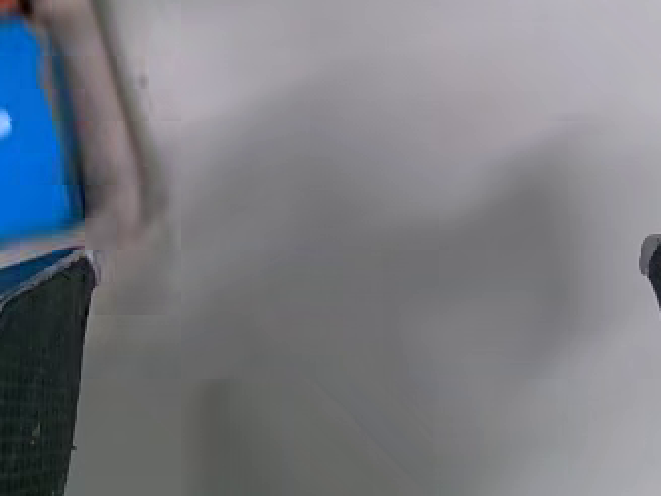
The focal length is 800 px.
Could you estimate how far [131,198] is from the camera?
14.3cm

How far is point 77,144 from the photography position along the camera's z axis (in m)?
0.140

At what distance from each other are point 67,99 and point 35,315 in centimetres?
6.6

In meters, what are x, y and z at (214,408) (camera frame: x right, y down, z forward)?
(-0.021, 0.030, 0.147)

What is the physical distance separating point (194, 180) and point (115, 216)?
0.018 meters

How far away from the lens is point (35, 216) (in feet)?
0.386

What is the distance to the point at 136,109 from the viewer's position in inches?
5.90

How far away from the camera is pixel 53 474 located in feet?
0.274

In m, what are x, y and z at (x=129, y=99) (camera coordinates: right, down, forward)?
(-0.038, -0.028, 0.150)

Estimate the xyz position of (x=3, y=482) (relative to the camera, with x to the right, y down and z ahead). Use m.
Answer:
(-0.029, 0.021, 0.071)

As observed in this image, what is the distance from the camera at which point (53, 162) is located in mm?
119

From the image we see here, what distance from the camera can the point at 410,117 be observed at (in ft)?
0.551

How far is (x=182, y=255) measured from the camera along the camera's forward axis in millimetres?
149

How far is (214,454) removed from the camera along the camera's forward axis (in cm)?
14.6
